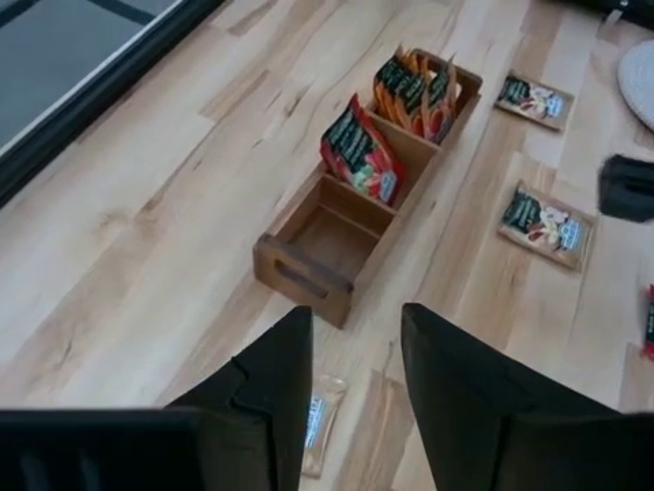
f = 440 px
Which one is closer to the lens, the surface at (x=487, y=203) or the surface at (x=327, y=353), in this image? surface at (x=327, y=353)
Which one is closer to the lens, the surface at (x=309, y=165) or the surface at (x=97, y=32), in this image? surface at (x=309, y=165)
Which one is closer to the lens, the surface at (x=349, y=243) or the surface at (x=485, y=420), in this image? surface at (x=485, y=420)
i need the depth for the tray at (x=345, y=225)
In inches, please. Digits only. 14.4
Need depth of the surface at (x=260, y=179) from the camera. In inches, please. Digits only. 15.2
